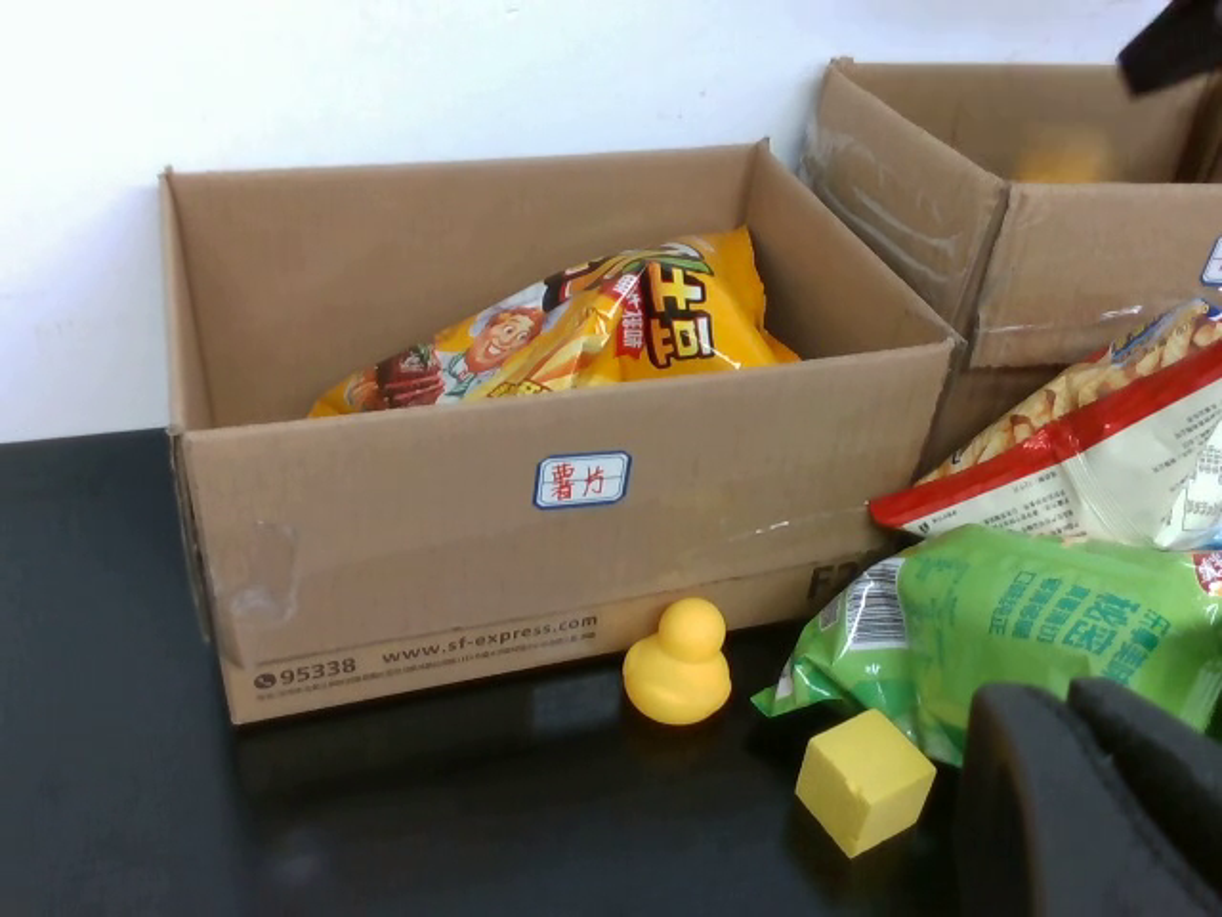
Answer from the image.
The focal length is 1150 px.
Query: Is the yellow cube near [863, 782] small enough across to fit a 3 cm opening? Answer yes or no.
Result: no
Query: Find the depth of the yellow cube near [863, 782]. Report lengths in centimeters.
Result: Estimated at 45.1 cm.
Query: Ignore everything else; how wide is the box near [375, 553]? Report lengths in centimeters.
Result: 30.8 cm, roughly.
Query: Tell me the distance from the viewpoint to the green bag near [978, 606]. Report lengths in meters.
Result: That's 0.449 m.
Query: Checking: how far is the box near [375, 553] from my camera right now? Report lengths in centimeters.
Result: Roughly 44.6 cm from the viewpoint.
